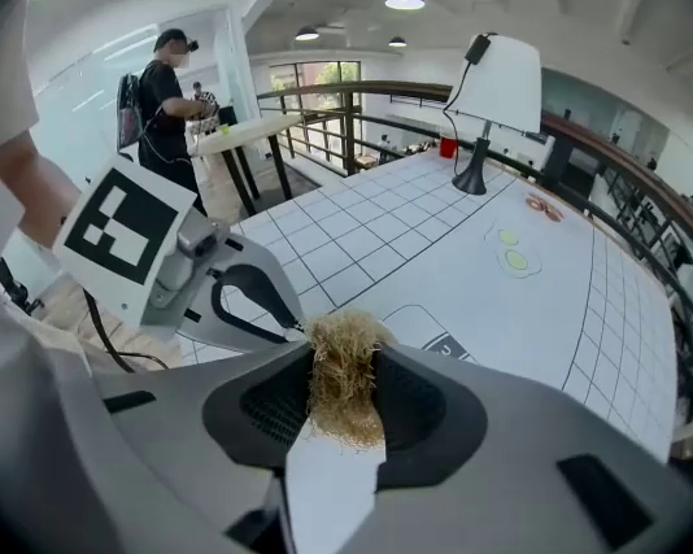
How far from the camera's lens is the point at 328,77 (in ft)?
9.05

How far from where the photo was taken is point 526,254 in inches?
11.22

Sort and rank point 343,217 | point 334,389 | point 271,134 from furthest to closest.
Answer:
point 271,134 > point 343,217 > point 334,389

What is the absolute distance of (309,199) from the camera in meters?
0.42

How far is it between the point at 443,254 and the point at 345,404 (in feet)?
0.92

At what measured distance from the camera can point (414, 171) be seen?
0.47 metres

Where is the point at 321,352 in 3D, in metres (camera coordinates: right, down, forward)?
(-0.014, 0.041, 0.104)

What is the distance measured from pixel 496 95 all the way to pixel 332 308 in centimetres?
45.6

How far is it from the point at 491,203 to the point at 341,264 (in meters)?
0.38

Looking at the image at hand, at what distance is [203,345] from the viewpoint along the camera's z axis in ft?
0.80

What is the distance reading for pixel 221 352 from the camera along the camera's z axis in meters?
0.24

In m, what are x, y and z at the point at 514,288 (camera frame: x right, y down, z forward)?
(0.264, 0.027, 0.255)

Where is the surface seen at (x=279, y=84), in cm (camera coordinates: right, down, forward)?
(-139.1, -377.0, 269.6)

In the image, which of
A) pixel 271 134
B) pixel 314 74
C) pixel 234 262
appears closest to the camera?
pixel 234 262

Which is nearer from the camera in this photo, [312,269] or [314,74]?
[312,269]

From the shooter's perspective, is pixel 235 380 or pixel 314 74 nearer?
pixel 235 380

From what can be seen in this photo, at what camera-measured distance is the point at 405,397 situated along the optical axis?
0.08m

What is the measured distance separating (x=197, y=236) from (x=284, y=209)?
1.072 feet

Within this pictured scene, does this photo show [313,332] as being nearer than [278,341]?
Yes

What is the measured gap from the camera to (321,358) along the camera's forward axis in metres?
0.10

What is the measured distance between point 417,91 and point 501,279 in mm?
857

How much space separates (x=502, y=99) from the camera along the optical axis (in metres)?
0.20

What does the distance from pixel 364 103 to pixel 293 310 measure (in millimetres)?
5172
